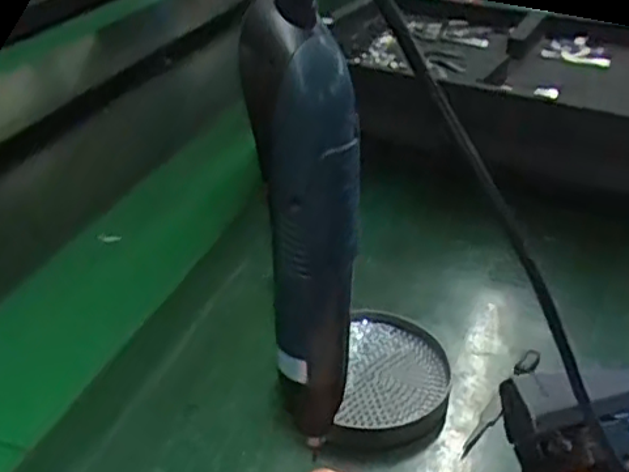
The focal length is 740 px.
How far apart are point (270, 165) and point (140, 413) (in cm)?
29.9

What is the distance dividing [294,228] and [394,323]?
281 millimetres

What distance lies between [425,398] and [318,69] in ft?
0.98

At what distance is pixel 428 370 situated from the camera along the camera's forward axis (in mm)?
511

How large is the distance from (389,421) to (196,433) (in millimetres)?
122

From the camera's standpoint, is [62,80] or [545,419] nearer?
[545,419]

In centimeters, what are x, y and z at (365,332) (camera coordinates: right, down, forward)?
(3.7, 7.1, 53.7)

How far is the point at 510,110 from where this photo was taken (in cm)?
62.4

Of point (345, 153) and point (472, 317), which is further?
point (472, 317)

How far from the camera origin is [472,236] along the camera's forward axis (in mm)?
726

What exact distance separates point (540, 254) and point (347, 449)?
356mm

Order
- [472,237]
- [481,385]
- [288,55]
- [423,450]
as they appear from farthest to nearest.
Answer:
[472,237] → [481,385] → [423,450] → [288,55]

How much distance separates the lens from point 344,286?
30.7 cm

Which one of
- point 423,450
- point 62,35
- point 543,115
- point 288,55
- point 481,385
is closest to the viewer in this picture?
point 288,55

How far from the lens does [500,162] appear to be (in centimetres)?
59.7

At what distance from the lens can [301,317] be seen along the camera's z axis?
0.31 meters

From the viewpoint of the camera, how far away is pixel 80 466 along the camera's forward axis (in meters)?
0.46

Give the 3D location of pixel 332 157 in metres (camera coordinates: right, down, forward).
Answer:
(0.007, -0.028, 0.261)

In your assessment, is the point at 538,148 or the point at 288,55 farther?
the point at 538,148

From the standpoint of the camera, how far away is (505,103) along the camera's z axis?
0.64 meters

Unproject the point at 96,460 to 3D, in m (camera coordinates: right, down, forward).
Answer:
(-0.134, 0.138, 0.456)

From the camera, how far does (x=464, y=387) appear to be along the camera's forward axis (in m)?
0.51

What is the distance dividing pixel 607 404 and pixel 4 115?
1.63 metres
